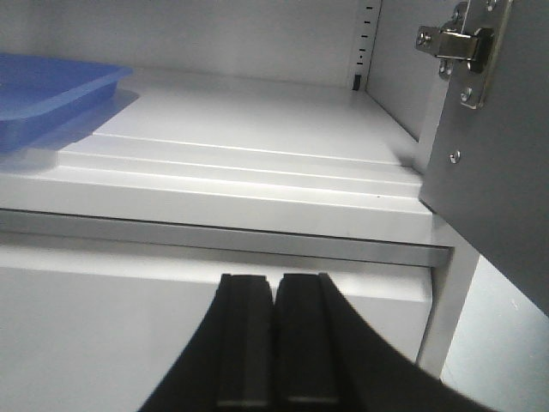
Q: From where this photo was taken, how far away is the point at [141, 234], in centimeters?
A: 29.0 cm.
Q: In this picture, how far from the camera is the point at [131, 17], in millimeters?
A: 653 mm.
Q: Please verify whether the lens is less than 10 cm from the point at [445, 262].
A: No.
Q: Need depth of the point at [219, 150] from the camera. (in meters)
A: 0.340 m.
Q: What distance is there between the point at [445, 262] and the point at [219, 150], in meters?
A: 0.189 m.
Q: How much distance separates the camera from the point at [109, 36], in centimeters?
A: 66.4 cm.
